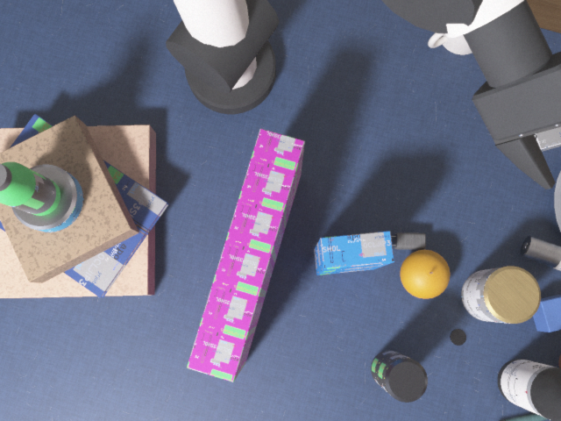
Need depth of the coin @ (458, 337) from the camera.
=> roughly 34.7in
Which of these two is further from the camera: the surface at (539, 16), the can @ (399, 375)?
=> the surface at (539, 16)
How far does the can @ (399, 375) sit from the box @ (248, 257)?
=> roughly 9.5in
